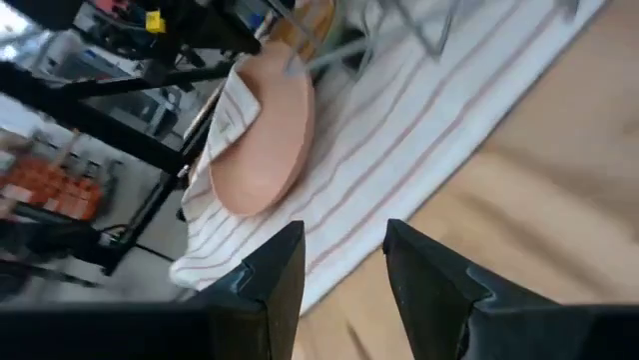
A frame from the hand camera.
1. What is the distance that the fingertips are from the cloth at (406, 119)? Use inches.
approximately 7.2 in
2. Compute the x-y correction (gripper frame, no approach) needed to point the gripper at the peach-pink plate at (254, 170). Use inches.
3.5 in to the left, 2.8 in down
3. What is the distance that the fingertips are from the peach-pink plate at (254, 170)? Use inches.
approximately 11.4 in
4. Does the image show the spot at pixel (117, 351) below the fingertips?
yes
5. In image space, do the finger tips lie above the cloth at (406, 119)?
no
